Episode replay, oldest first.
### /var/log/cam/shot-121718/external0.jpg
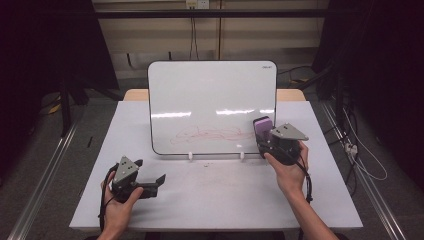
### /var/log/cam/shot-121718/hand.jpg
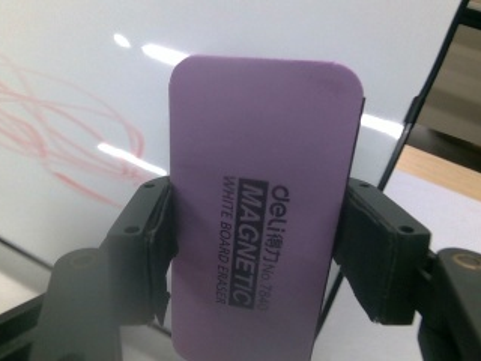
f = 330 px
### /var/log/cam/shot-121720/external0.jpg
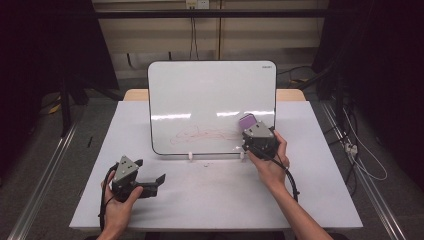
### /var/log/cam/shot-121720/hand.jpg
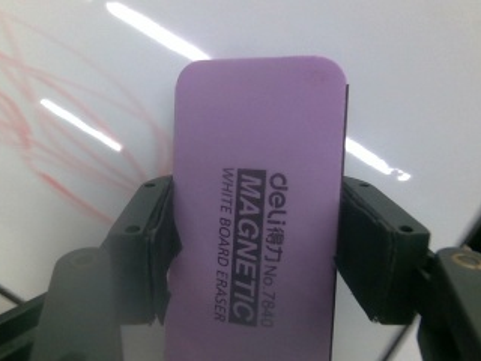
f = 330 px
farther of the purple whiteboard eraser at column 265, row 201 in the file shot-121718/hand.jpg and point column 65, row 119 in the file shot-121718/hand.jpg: point column 65, row 119 in the file shot-121718/hand.jpg
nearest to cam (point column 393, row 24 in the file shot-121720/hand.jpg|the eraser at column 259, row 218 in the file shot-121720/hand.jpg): eraser at column 259, row 218 in the file shot-121720/hand.jpg
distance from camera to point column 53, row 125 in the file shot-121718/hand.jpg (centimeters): 17.0
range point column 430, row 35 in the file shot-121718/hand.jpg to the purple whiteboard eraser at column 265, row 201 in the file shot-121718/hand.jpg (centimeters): 12.1
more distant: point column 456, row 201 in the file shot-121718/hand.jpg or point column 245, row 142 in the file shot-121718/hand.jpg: point column 456, row 201 in the file shot-121718/hand.jpg
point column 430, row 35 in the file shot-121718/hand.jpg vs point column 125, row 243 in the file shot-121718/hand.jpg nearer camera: point column 125, row 243 in the file shot-121718/hand.jpg
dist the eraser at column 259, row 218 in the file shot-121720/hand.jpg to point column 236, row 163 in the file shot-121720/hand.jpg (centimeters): 1.5
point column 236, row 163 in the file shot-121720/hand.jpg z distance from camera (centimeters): 8.5
